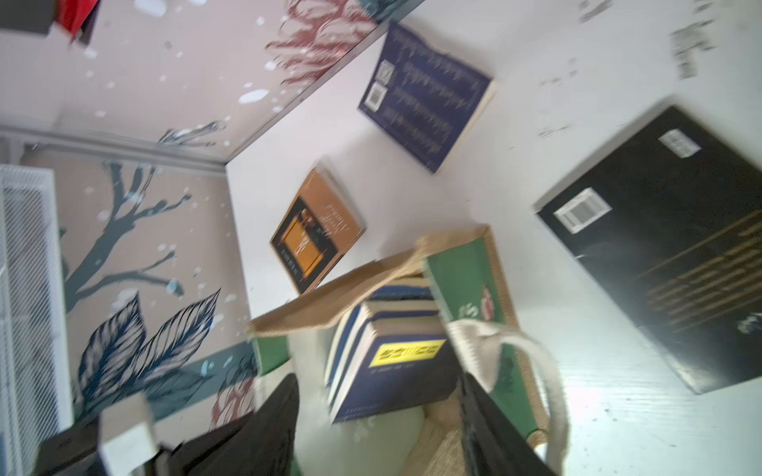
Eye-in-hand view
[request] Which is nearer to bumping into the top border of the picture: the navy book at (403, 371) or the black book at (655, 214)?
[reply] The black book.
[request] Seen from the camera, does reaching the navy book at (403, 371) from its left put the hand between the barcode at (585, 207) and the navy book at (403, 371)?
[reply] No.
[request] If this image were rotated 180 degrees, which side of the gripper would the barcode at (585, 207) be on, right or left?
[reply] Left.
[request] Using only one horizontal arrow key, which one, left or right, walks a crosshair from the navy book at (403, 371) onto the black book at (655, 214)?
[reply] Right.
